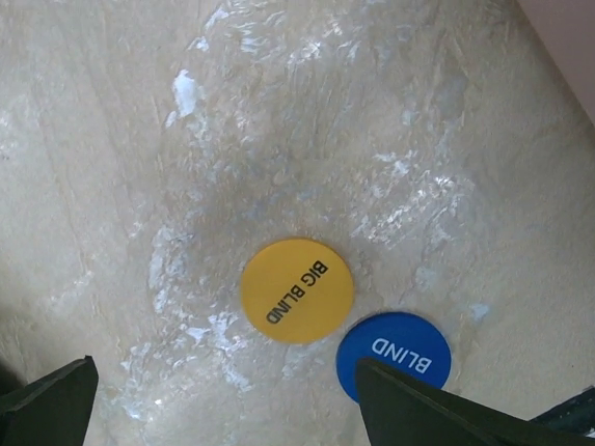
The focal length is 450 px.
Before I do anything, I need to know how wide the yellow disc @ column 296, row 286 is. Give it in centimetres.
4.7

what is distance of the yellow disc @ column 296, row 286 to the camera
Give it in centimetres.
18.9

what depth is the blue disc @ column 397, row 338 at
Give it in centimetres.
19.2

